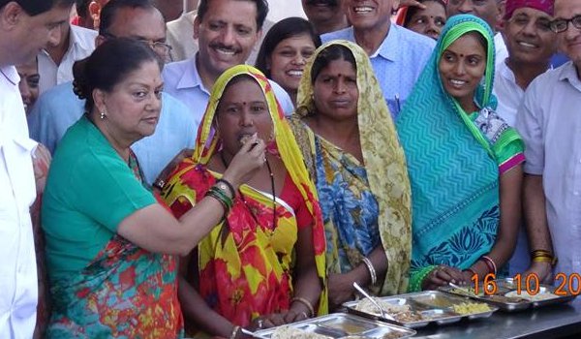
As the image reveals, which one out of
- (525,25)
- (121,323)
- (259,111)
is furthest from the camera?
(525,25)

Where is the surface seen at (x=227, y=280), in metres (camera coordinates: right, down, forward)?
(-0.22, 0.38, 6.38)

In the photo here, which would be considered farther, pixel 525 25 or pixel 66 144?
pixel 525 25

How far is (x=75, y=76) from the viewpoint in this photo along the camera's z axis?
6007 millimetres

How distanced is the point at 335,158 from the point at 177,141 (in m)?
0.62

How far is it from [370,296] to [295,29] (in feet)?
8.02

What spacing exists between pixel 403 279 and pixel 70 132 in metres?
2.16

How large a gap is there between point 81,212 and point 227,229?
1036 mm

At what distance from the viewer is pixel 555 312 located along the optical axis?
7.05 metres

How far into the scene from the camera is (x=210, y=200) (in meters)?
5.77

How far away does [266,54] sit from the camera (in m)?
9.06

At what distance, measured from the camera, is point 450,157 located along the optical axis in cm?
775

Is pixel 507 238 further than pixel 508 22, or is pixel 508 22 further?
pixel 508 22

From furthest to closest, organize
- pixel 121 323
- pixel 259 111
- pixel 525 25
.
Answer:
pixel 525 25, pixel 259 111, pixel 121 323

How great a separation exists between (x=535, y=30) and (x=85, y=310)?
3.85m

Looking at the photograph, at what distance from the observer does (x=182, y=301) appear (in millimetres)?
6387

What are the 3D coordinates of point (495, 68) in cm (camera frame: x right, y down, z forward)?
(96, -47, 881)

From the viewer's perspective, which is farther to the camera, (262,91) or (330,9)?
(330,9)

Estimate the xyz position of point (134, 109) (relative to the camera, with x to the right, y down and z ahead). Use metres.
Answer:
(-0.47, -0.18, 5.70)

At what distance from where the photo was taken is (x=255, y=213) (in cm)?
657

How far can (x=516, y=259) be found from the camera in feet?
26.7

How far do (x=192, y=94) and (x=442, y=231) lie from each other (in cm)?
130

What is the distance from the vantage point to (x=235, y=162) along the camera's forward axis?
6042 mm
